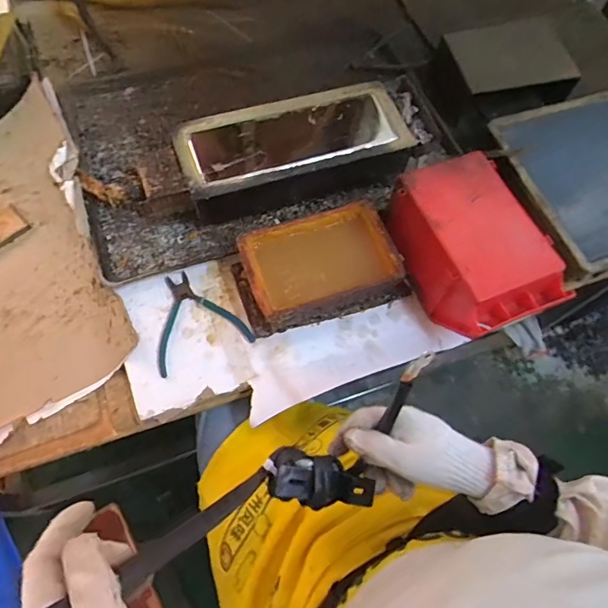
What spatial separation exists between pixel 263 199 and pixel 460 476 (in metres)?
0.491

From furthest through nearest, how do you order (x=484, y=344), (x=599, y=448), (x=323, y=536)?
(x=599, y=448) → (x=484, y=344) → (x=323, y=536)

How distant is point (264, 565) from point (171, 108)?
723mm

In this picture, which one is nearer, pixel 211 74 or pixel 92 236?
pixel 92 236

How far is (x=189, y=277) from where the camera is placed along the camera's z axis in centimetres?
67.0

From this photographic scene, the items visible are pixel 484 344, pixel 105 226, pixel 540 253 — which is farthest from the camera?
pixel 484 344

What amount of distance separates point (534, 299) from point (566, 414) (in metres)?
1.228

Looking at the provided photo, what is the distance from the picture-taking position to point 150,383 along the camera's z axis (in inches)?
23.71

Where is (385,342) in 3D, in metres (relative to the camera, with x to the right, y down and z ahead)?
(0.116, 0.055, 0.655)

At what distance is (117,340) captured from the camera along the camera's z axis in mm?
636

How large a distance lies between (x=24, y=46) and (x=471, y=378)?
154.8cm

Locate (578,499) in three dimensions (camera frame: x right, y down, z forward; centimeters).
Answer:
(23.4, 16.6, 39.3)

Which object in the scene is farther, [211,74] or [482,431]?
[482,431]

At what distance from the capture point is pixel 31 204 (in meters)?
0.728

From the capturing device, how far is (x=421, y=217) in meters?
0.621

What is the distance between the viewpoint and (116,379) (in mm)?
623

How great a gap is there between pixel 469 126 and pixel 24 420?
86.6 centimetres

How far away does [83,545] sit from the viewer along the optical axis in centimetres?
30.5

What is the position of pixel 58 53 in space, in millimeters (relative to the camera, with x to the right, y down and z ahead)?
(-461, -470, 867)

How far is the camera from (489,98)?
1021 mm

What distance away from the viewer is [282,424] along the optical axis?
0.627 metres

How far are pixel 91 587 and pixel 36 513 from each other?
1024 millimetres

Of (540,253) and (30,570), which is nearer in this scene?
(30,570)
